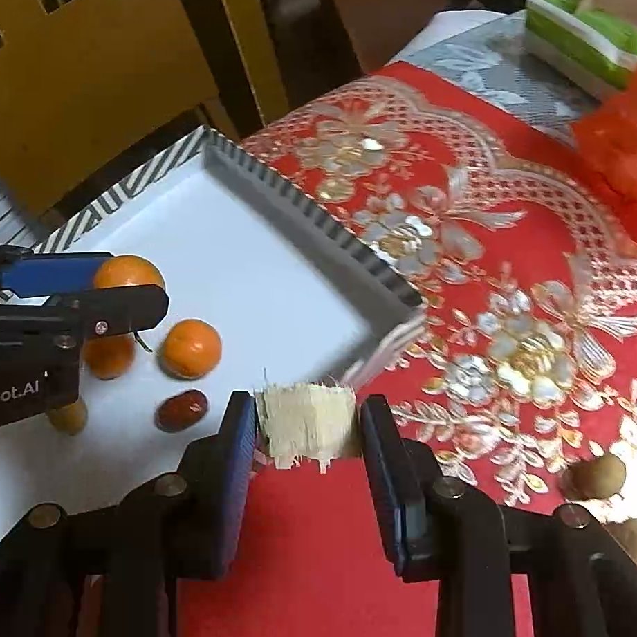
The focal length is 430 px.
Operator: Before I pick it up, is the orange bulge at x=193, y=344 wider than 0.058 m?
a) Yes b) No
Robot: b
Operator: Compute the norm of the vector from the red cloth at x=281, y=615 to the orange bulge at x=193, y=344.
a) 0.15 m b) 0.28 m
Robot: a
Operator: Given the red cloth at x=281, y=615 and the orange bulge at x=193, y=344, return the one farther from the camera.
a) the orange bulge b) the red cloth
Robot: a
